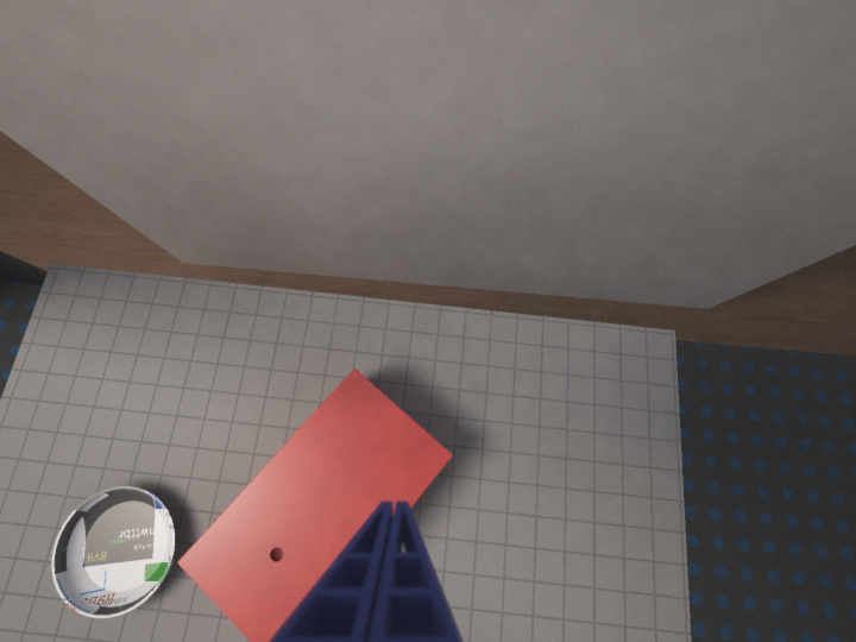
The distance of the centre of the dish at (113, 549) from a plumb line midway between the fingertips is 22 cm.
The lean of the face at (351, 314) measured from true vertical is 90 degrees.
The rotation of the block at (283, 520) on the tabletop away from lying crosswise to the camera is 49 degrees.
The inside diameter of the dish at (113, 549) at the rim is 8 cm.
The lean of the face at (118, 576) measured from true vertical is 90 degrees.
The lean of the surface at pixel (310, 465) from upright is 90 degrees.
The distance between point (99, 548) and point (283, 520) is 16 cm.
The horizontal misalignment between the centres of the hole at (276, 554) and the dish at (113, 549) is 13 cm.
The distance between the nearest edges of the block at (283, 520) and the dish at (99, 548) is 2 cm.
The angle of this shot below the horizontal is 75 degrees.
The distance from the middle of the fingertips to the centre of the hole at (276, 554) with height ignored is 10 cm.
